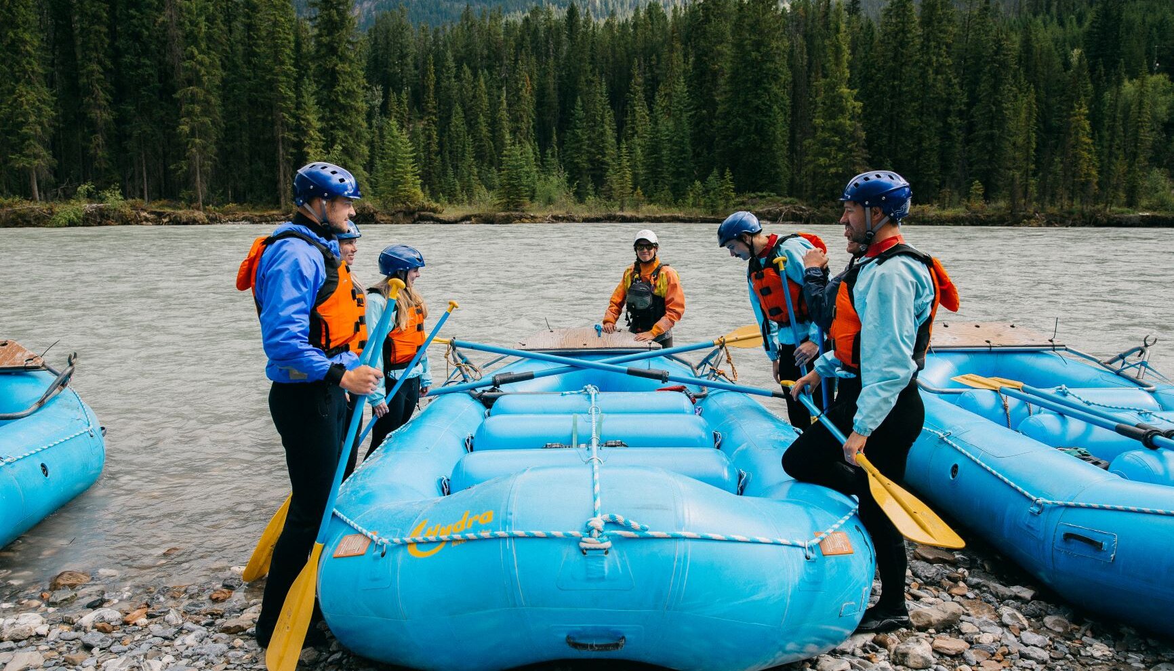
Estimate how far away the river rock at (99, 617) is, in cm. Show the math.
Edges: (76, 622), (121, 615)
Real span ≈ 20.0 cm
Apparent span = √((121 - 76)² + (622 - 615)²) = 46 px
Focal length ≈ 790 px
Depth = focal length · real span / apparent span = 790 · 20.0 / 46 = 343.5 cm
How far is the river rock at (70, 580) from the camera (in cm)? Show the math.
Edges: (51, 581), (91, 577)
Real span ≈ 19.4 cm
Apparent span = √((91 - 51)² + (581 - 577)²) = 40 px
Depth = focal length · real span / apparent span = 790 · 19.4 / 40 = 383.1 cm
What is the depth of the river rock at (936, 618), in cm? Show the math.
Edges: (911, 619), (963, 610)
Real span ≈ 22.3 cm
Apparent span = √((963 - 911)² + (619 - 610)²) = 53 px
Depth = focal length · real span / apparent span = 790 · 22.3 / 53 = 332.4 cm
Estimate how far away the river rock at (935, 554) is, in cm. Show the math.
Edges: (914, 550), (957, 561)
Real span ≈ 22.3 cm
Apparent span = √((957 - 914)² + (561 - 550)²) = 44 px
Depth = focal length · real span / apparent span = 790 · 22.3 / 44 = 400.4 cm
